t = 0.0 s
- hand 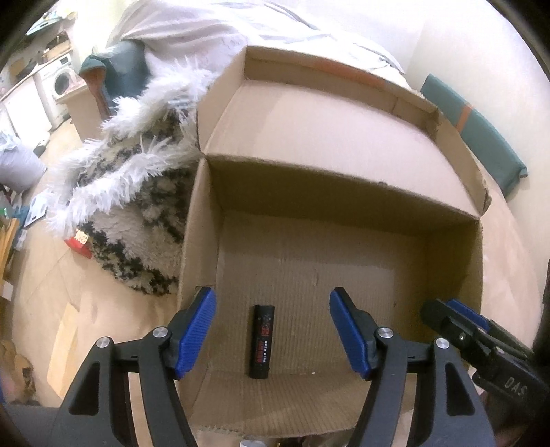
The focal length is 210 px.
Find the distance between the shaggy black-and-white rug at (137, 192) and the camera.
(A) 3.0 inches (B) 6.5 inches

B

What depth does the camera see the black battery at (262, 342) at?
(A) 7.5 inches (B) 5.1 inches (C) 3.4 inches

A

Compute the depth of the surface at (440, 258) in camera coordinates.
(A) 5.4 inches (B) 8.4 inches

B

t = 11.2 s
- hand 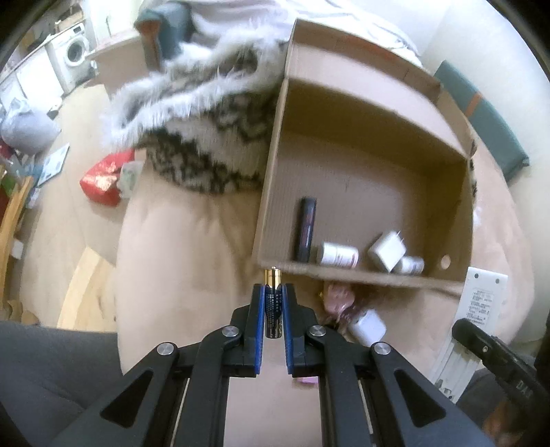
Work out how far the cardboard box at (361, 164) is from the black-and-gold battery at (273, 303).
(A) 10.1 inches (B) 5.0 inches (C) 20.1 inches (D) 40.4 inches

A

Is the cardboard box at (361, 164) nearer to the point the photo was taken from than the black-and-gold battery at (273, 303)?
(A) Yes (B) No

B

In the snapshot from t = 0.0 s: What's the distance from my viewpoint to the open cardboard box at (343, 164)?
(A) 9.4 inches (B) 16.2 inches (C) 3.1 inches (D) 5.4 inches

D

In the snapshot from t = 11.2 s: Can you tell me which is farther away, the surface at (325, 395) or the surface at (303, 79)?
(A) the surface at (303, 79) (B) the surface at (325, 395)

A

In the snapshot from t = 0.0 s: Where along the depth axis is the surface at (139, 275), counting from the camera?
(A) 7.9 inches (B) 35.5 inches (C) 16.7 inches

A

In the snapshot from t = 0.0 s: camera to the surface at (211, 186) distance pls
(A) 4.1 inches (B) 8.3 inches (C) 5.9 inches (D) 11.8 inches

C

